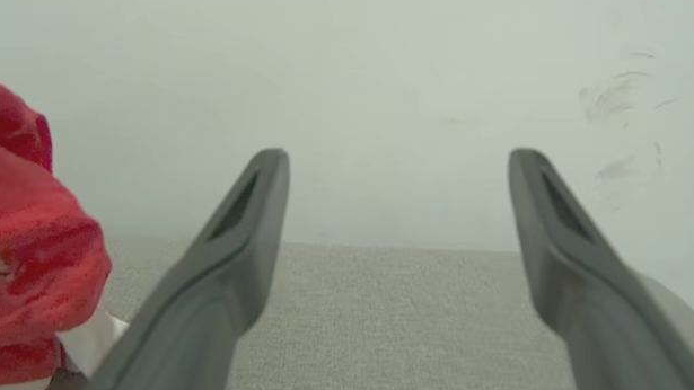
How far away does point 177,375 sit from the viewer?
7.3 centimetres

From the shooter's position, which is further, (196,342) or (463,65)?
(463,65)

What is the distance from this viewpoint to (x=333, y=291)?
1.407ft

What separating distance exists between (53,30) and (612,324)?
0.670 metres

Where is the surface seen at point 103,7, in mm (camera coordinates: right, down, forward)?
(-263, -204, 592)

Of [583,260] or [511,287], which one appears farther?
[511,287]

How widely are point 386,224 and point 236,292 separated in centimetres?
61.3

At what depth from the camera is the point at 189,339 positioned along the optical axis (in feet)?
0.254

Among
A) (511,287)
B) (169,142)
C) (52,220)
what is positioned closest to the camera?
(52,220)

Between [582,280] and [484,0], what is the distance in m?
0.567

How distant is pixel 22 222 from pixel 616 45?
2.016 feet

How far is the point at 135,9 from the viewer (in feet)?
1.944

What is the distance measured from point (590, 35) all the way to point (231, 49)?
0.408 meters

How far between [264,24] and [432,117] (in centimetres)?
21.9

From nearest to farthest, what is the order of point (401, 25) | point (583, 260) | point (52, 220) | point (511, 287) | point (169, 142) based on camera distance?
1. point (583, 260)
2. point (52, 220)
3. point (511, 287)
4. point (401, 25)
5. point (169, 142)

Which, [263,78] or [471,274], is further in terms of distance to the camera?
[263,78]

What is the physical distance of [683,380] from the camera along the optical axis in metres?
0.062

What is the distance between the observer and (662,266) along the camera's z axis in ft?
2.349

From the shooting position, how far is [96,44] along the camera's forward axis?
0.609 meters

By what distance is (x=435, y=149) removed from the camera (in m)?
0.653

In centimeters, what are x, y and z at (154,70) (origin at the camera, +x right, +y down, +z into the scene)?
(-21.5, -14.1, 61.9)

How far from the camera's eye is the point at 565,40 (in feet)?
1.957

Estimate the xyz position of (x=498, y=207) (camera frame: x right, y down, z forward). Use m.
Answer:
(0.190, 0.016, 0.683)
